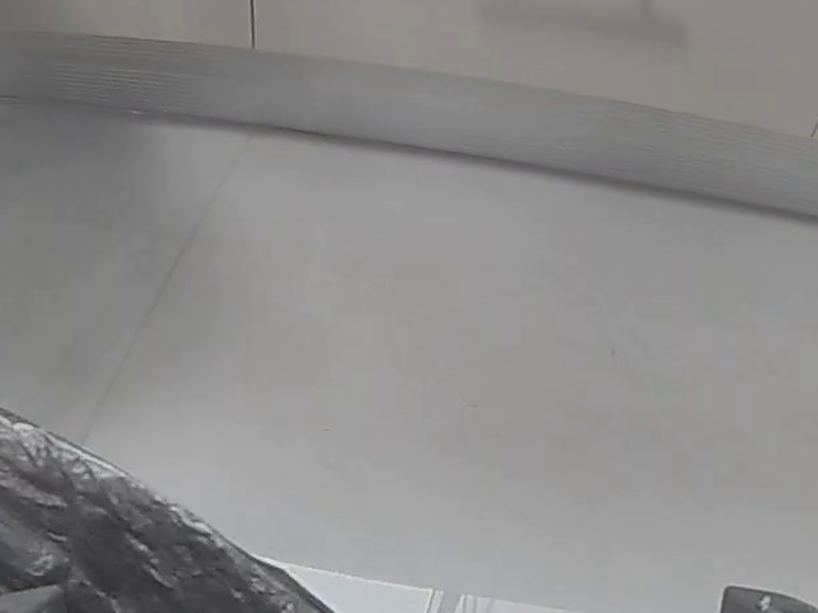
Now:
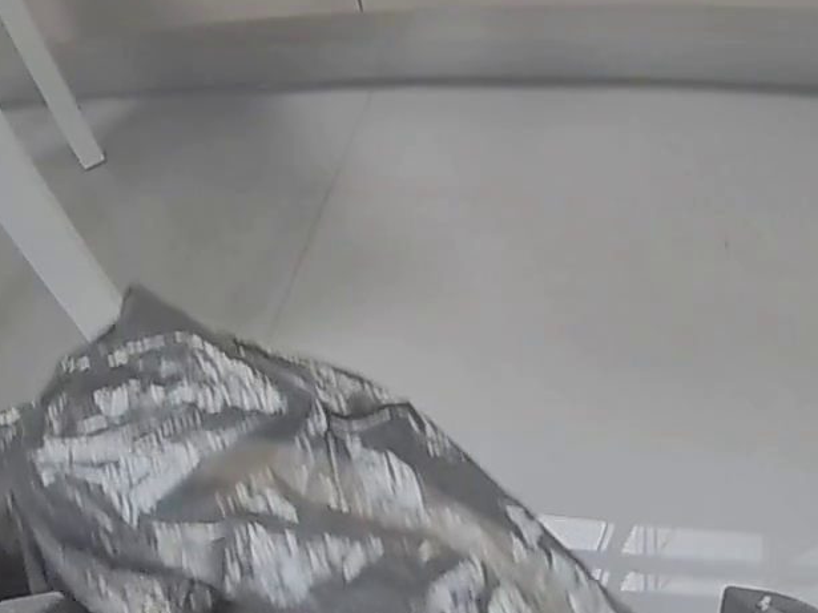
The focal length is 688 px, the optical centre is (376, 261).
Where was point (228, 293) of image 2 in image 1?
[61, 346]
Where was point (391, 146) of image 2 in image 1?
[264, 201]
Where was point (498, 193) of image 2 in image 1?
[375, 269]
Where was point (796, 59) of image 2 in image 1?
[696, 166]
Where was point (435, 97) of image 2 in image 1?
[317, 153]
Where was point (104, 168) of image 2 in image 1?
out of view
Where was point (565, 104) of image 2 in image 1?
[455, 180]
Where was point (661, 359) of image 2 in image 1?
[540, 477]
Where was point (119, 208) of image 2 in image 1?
out of view
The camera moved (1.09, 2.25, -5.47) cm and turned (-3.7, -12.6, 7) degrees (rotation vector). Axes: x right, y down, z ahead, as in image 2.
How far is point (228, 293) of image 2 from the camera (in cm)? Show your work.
In image 1: (61, 346)
Lens distortion: too large to triangulate
Depth by eye ≈ 53.3 cm
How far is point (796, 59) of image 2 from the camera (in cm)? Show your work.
In image 1: (696, 166)
Lens distortion: too large to triangulate
Depth by eye ≈ 55.8 cm
